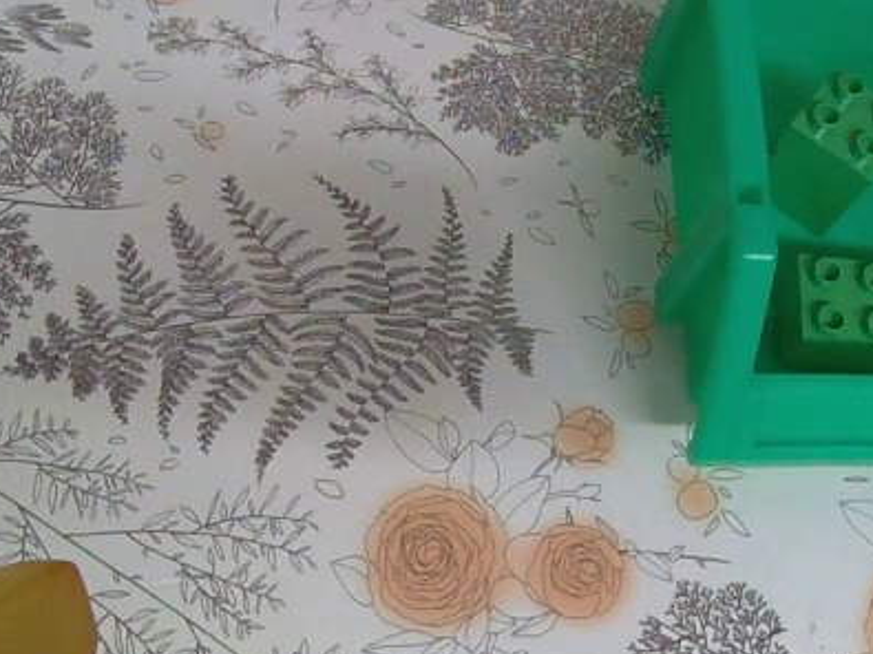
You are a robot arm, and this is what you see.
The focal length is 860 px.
[request] Is the green lego near (840,142) right of the gripper or left of it?
A: right
B: left
[reply] A
[request] What distance separates the green lego near (840,142) from the camera?
A: 0.270 metres
B: 0.460 metres
[reply] A
